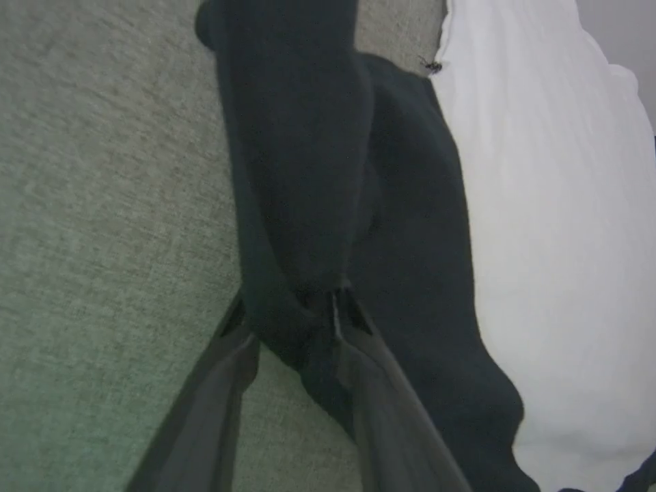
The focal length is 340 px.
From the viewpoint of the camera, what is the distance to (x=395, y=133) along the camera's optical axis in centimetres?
13.1

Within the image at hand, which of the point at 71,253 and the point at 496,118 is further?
the point at 496,118

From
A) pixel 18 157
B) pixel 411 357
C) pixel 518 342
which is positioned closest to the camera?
pixel 18 157

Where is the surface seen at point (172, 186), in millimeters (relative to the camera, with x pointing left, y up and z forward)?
(47, 18, 99)

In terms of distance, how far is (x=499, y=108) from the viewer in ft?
0.621

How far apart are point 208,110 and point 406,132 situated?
7.5cm

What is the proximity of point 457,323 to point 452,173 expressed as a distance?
63 mm

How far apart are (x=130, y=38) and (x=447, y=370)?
161mm

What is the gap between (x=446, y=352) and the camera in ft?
0.456

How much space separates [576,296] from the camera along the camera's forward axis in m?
0.211

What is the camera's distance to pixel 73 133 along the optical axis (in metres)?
0.086

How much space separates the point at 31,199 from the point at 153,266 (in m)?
0.035

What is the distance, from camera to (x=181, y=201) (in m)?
0.100

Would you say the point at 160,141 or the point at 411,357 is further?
the point at 411,357

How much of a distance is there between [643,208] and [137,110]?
39.3cm

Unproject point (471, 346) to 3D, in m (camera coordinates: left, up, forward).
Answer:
(-0.060, -0.043, 0.147)

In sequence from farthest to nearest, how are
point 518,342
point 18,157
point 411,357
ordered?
point 518,342
point 411,357
point 18,157

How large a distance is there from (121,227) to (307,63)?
78mm

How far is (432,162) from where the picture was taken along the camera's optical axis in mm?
138

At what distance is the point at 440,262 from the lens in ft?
0.464

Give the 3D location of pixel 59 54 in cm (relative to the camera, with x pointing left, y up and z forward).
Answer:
(7.5, 5.4, 8.6)

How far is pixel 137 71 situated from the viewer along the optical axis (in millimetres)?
96
